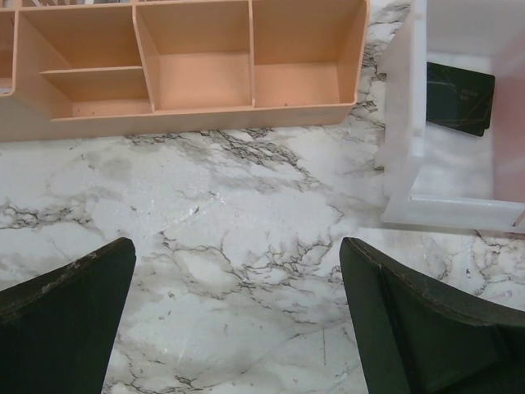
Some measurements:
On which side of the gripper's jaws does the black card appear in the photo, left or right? right
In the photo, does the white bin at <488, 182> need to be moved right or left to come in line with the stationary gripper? left
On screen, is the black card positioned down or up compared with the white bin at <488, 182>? up
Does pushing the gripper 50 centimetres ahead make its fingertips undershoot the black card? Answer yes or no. no
